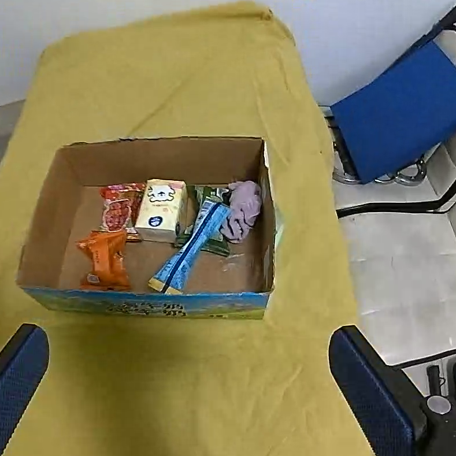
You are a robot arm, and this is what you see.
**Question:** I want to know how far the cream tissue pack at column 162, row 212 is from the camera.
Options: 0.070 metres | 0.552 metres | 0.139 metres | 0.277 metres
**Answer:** 0.552 metres

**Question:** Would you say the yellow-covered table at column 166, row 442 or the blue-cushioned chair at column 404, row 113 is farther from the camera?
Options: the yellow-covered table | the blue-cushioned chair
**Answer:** the blue-cushioned chair

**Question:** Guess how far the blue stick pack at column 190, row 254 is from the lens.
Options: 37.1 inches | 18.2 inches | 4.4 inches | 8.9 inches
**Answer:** 18.2 inches

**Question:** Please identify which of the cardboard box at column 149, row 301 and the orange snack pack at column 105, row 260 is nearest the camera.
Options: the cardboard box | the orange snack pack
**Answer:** the cardboard box

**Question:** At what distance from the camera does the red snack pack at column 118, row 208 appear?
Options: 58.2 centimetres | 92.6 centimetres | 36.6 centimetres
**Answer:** 58.2 centimetres

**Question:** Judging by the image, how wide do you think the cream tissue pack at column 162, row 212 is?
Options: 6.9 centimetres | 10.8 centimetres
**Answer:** 6.9 centimetres

